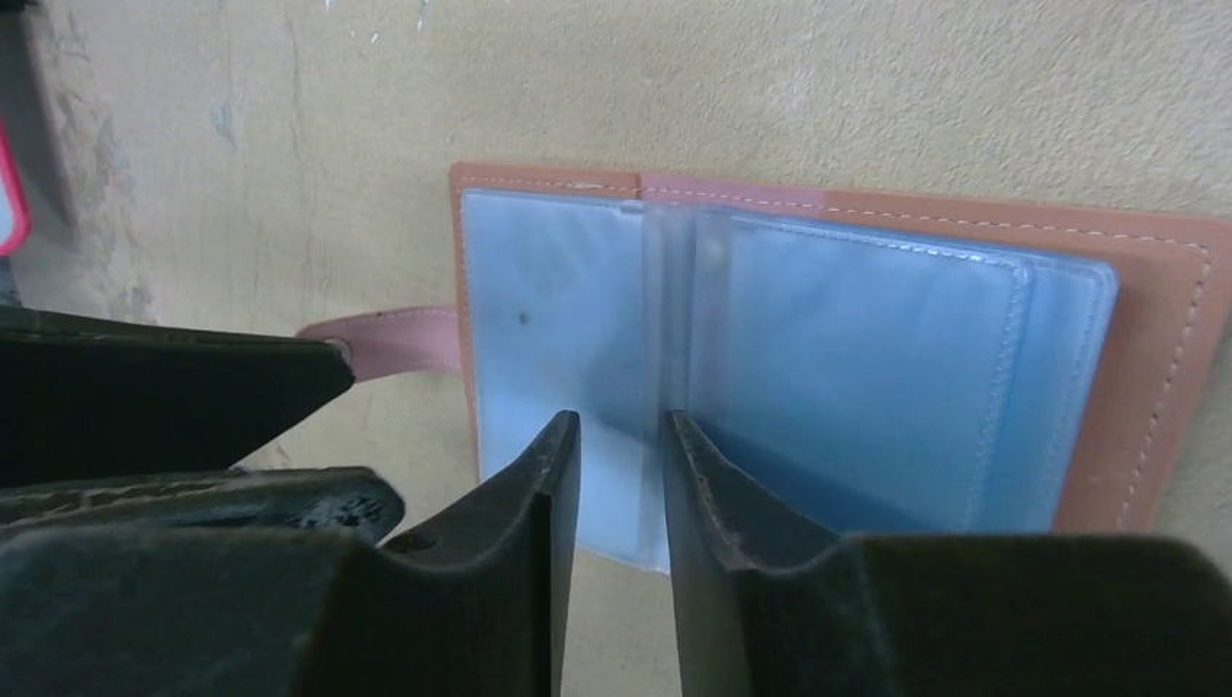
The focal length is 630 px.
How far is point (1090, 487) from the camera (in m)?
0.108
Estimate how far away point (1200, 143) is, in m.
0.089
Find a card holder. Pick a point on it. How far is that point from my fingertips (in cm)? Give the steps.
Where the fingertips would meet: at (621, 423), depth ≈ 15.0 cm
Card holder: at (862, 349), depth ≈ 11.7 cm
Ahead = object depth − fingertip depth = 11.7 − 15.0 = -3.3 cm
Right of the fingertips ≈ 4.5 cm
Down from the fingertips ≈ -1.7 cm
Straight-line distance = √(ahead² + right² + down²) = √((-3.3)² + 4.5² + (-1.7)²) = 5.8 cm
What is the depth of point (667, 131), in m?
0.134
